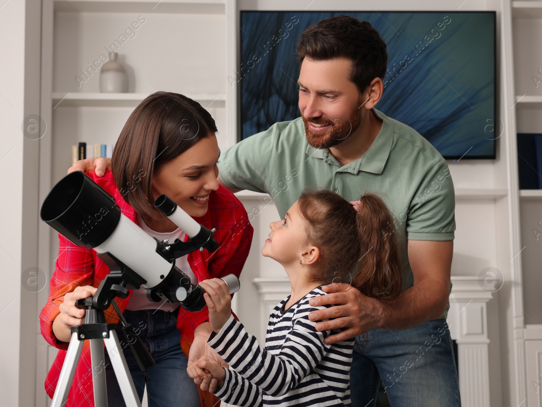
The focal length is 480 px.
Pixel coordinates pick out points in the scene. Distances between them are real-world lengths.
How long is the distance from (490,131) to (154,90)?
1.90 m

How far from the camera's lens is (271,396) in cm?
104

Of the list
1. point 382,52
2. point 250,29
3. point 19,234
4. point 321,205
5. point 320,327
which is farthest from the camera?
point 250,29

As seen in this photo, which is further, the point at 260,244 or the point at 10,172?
the point at 260,244

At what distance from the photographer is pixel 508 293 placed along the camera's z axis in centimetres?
267

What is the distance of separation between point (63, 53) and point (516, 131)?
2618 millimetres

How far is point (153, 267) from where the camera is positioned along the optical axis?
0.88 m

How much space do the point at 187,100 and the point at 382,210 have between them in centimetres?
56

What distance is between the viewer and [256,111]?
266 centimetres

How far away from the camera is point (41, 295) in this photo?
246cm

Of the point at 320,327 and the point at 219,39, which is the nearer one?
the point at 320,327

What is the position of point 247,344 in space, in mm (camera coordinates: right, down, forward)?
(-47, 277, 952)

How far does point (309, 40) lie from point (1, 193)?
5.44 feet

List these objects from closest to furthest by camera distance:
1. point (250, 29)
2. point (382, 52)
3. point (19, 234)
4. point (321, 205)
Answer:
point (321, 205), point (382, 52), point (19, 234), point (250, 29)

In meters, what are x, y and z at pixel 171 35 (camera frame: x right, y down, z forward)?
(-0.57, -0.96, 2.76)

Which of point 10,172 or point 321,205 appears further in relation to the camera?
point 10,172

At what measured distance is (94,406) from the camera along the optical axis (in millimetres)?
1102

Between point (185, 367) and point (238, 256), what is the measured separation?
0.31 metres

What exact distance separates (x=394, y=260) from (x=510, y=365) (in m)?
1.93

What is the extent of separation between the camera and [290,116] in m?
2.69

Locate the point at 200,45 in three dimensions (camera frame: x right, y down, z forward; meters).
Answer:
(-0.41, -0.91, 2.77)

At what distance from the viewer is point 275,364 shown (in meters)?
0.94

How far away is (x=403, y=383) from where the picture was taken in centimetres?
137
